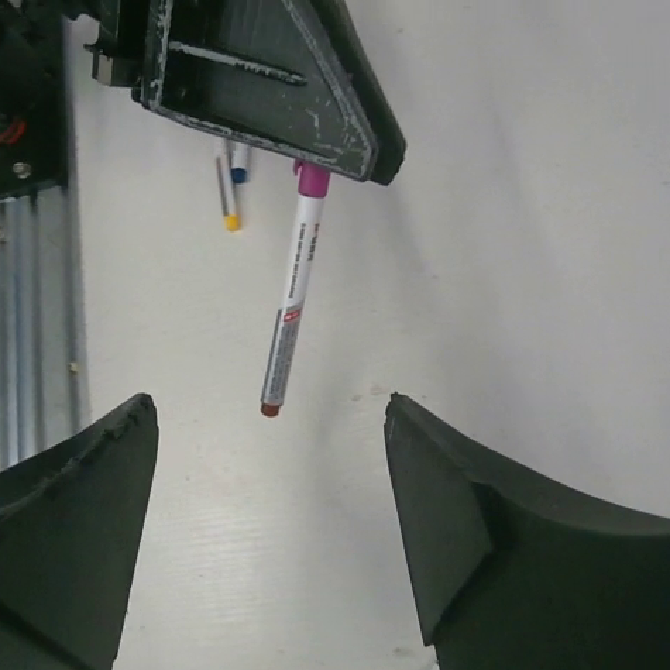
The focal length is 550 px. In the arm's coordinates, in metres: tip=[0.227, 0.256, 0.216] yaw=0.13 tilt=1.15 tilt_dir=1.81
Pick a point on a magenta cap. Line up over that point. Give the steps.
Magenta cap: pixel (313, 177)
Where the gripper would land: (357, 451)
Gap right in the image: about 0.008 m, after correcting for the viewing angle (in raw pixels, the point is left of the landing spot)
Gap up in the image: about 0.085 m
Image right, in the arm's axes = (cos(yaw), sin(yaw)) = (cos(0.13), sin(0.13)) = (0.992, 0.130)
Image up, in the arm's axes = (-sin(yaw), cos(yaw)) = (-0.130, 0.992)
Move = gap right * image right + gap up * image up = 0.008 * (0.992, 0.130) + 0.085 * (-0.130, 0.992) = (-0.003, 0.085) m
Target = tip + move = (0.227, 0.256) + (-0.003, 0.085) = (0.224, 0.341) m
Distance to move = sqrt((-0.003)^2 + 0.085^2) = 0.085 m
Lined up already (within 0.02 m)? 0.085 >= 0.02, so no
